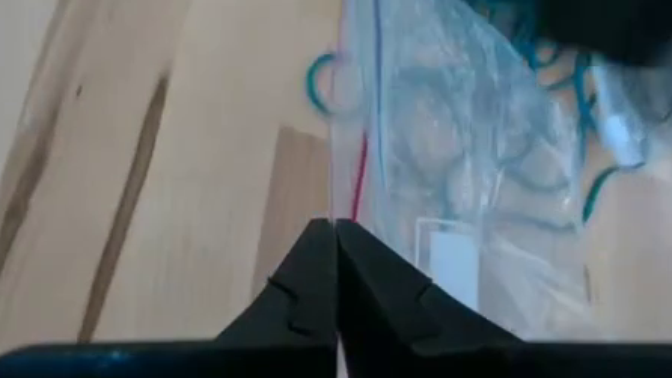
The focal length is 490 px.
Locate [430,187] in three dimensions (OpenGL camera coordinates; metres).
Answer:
(0.039, 0.001, -0.212)

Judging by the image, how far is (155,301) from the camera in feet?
0.527

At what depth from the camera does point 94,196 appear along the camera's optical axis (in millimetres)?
157

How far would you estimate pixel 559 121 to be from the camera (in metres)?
0.249

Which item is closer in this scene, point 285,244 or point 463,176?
point 285,244

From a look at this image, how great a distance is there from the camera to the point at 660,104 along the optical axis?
262 mm

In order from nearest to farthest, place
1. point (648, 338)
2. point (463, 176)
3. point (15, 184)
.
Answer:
1. point (15, 184)
2. point (463, 176)
3. point (648, 338)

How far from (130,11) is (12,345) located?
0.119 metres

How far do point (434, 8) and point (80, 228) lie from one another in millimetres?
177

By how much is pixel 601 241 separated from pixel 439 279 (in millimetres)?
96

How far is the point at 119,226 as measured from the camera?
159 millimetres

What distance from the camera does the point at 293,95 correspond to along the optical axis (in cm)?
19.2

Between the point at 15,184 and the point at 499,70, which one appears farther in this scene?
the point at 499,70

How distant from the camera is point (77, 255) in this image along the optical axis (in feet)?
0.500

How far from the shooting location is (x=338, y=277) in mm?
80

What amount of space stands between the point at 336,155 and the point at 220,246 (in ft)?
0.191

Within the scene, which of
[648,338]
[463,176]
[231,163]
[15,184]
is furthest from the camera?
[648,338]

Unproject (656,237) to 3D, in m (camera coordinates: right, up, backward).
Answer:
(0.162, -0.024, -0.264)

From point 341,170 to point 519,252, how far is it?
92 millimetres

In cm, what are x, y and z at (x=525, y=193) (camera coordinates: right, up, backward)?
(8.6, -0.2, -23.3)

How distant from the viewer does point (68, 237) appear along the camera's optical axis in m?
0.152

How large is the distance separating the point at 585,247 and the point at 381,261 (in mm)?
193

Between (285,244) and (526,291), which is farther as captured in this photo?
(526,291)
